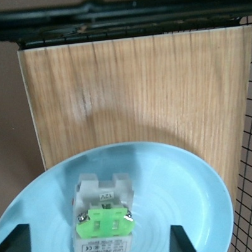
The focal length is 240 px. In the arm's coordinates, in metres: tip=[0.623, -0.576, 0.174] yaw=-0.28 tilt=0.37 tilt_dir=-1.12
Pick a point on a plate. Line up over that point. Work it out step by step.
Plate: pixel (176, 182)
Spot straight below the gripper: (100, 239)
Offset right in the picture ~ 0.062 m
Offset up in the picture ~ 0.026 m
Picture right, in the arm's axes = (cos(yaw), sin(yaw)) = (cos(-0.28), sin(-0.28)) = (0.961, -0.276)
Picture up, in the arm's axes = (-sin(yaw), cos(yaw)) = (0.276, 0.961)
Move = offset right * picture right + offset up * picture up = 0.062 * (0.961, -0.276) + 0.026 * (0.276, 0.961) = (0.067, 0.008) m
New position = tip + move = (0.623, -0.576) + (0.067, 0.008) = (0.690, -0.568) m
Distance to move = sqrt(0.067**2 + 0.008**2) = 0.067 m
Lined up before the move (within 0.02 m)? 0.067 >= 0.02, so no
